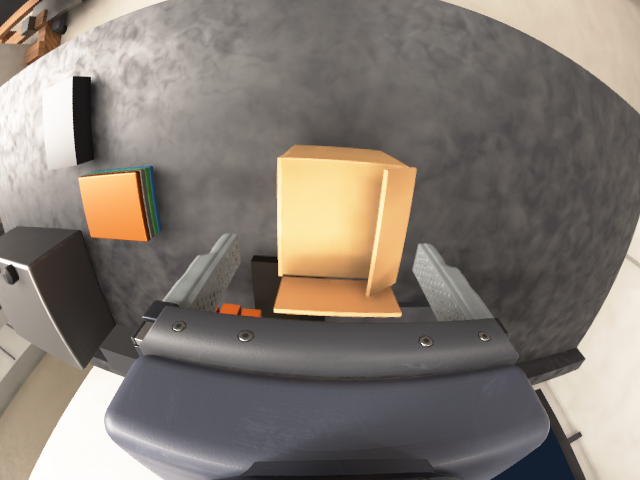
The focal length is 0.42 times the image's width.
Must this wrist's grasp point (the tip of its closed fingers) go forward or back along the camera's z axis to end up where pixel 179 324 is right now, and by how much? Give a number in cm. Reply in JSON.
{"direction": "back", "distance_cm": 9.5}

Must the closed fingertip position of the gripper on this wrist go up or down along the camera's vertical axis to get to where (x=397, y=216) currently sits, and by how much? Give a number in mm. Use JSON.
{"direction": "up", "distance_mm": 28}

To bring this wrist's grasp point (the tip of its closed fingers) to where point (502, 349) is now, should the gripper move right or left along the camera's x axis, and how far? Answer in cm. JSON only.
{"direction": "right", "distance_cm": 4.9}

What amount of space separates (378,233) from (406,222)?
0.138 ft

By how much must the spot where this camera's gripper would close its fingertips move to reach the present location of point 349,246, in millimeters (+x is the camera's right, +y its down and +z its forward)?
(23, -2, 95)

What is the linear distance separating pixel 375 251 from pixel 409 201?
56mm

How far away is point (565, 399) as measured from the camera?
1.688 m

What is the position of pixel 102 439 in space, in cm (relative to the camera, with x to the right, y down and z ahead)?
(-109.1, 100.1, 75.6)

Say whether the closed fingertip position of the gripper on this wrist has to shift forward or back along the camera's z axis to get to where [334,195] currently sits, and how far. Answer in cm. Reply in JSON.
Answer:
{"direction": "forward", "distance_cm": 7.4}

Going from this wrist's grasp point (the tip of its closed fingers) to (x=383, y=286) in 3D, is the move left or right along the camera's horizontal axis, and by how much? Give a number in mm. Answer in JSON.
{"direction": "right", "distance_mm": 57}

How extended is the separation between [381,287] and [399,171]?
0.370 ft

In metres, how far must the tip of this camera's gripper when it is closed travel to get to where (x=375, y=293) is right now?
0.108

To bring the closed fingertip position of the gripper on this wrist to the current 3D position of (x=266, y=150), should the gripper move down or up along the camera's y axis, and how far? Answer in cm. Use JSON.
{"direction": "up", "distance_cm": 12.9}

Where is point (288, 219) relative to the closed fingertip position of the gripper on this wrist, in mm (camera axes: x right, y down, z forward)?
(-34, -27, 84)

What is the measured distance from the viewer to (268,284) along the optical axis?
0.412 meters

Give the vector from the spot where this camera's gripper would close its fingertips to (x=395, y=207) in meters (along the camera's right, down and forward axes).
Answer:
(0.058, -0.035, 0.055)

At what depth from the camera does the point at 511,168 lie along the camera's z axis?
1.122ft

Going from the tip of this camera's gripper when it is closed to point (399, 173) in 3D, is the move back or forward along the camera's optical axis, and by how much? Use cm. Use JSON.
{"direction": "forward", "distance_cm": 4.2}

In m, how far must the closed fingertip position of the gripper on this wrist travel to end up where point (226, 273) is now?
0.062

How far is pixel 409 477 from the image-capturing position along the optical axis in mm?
30
